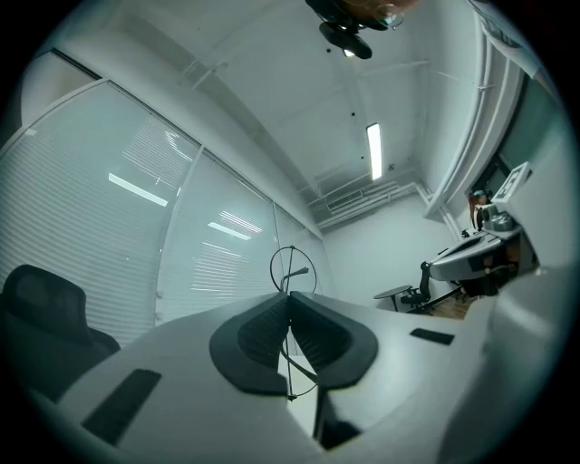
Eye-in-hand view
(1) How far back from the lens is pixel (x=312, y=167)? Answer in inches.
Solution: roughly 102.5 inches
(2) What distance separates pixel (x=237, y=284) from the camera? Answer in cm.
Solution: roughly 87.3 centimeters
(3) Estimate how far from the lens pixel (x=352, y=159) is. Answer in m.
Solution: roughly 2.564 meters
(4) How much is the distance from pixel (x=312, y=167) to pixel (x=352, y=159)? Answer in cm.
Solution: roughly 89.5 centimeters
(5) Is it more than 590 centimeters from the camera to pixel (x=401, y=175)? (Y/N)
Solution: N
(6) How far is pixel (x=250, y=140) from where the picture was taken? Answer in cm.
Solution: roughly 194.9 centimeters
